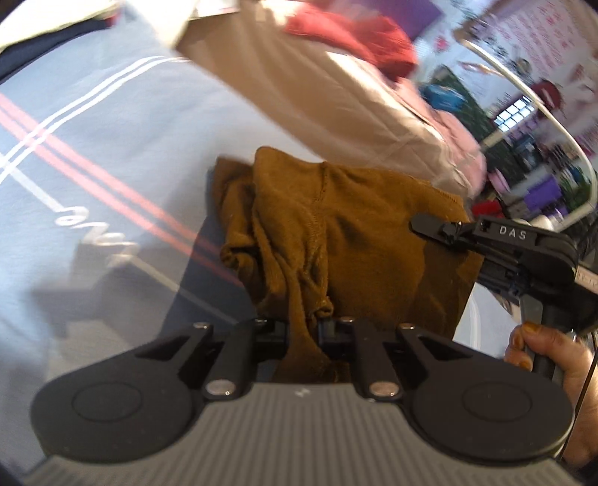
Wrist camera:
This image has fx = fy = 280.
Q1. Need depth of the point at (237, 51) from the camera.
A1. Approx. 82.8 centimeters.

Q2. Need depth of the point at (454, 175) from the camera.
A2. Approx. 98.9 centimeters.

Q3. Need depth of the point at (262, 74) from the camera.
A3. Approx. 88.6 centimeters.

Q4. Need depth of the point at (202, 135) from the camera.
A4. Approx. 26.1 centimeters.

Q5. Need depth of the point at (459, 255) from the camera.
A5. Approx. 20.1 centimeters.

